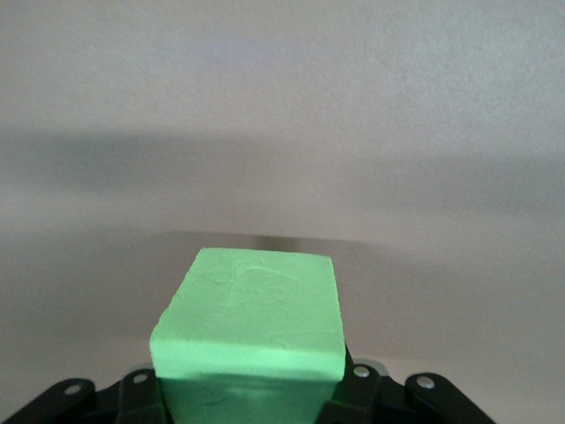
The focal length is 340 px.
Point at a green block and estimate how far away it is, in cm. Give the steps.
Position in the image: (248, 344)
Edge pixels: (151, 336), (342, 336)
Apparent size = 342 - 151 = 191 px
Physical size ≈ 6.0 cm
Depth = focal length × physical size / apparent size = 340 × 6.0 / 191 = 10.7 cm
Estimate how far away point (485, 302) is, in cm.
20.6
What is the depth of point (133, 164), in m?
0.190
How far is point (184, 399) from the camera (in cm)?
11.3
